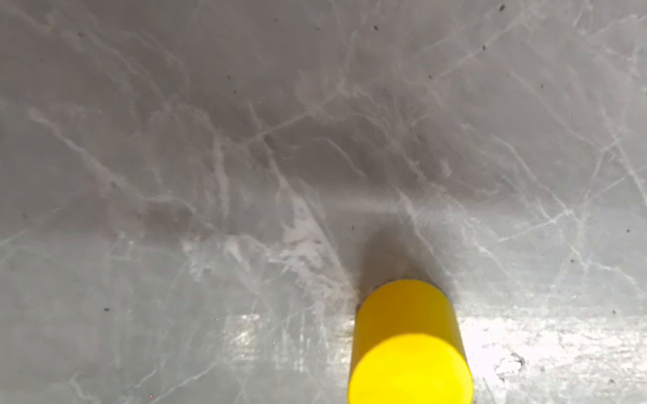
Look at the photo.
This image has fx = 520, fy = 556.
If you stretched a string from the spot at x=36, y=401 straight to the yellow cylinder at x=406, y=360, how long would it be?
4.2 inches
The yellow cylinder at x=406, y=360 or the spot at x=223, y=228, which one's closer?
the yellow cylinder at x=406, y=360
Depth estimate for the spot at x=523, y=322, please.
5.8 inches
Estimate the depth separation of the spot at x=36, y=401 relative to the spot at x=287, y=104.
1.1 inches
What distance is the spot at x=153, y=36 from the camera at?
5.5 inches
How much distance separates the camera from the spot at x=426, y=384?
4.8 inches
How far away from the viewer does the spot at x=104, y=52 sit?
5.6 inches
